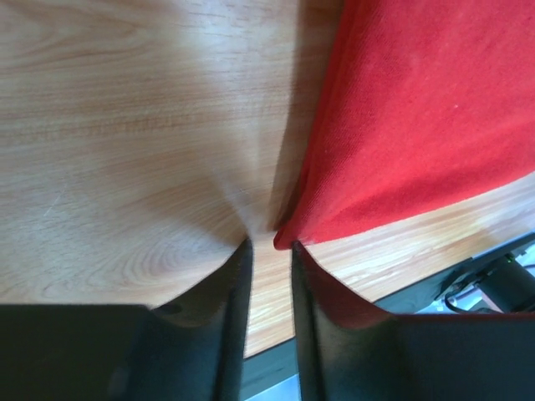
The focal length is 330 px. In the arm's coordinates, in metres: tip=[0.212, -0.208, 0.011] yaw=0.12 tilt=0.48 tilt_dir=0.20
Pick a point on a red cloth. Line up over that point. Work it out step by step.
Red cloth: pixel (424, 124)
Spot straight below the gripper: (265, 238)
Gap right in the image ≈ 0.082 m
Gap up in the image ≈ 0.038 m
Image right, in the arm's axes = (cos(yaw), sin(yaw)) = (cos(0.12), sin(0.12)) = (0.993, 0.120)
Image up, in the arm's axes = (-sin(yaw), cos(yaw)) = (-0.120, 0.993)
Move = gap right × image right + gap up × image up = 0.082 × (0.993, 0.120) + 0.038 × (-0.120, 0.993) = (0.077, 0.048) m
Goal = tip + move = (0.212, -0.208) + (0.077, 0.048) = (0.289, -0.160) m
Length of the move = √(0.077² + 0.048²) = 0.091 m
Lined up already (within 0.02 m)? 0.091 ≥ 0.02, so no
